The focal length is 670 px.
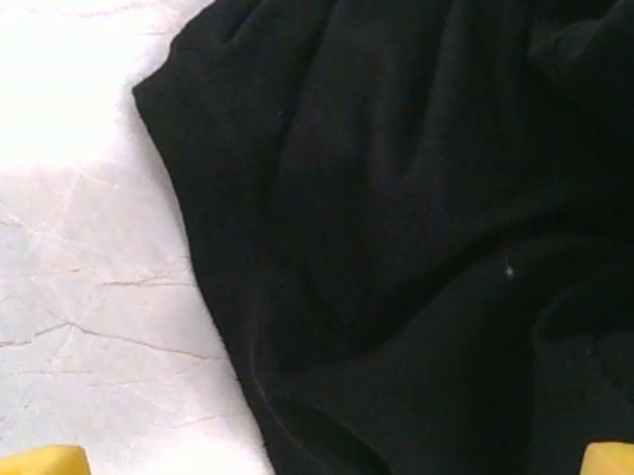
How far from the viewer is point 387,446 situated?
0.179 meters

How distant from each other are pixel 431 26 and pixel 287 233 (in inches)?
3.39

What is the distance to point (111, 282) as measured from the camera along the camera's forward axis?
0.222m

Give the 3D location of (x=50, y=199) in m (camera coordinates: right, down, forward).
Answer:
(-0.089, -0.013, 0.225)

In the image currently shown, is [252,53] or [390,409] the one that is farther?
[252,53]

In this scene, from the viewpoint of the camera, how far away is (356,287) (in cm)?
21.3

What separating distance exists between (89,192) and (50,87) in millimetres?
42

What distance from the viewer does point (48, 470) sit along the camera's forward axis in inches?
3.24

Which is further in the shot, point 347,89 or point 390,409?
point 347,89

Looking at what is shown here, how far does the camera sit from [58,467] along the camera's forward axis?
8.4cm

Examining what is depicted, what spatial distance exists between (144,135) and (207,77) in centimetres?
3.2

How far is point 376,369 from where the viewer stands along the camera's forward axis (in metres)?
0.185

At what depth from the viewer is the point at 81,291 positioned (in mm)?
218

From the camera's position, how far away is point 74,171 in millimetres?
230

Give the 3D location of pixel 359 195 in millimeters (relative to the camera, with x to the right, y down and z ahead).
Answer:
(14, -14, 217)

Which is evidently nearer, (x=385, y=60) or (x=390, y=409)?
(x=390, y=409)

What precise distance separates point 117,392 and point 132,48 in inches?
4.97

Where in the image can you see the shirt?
(511,193)
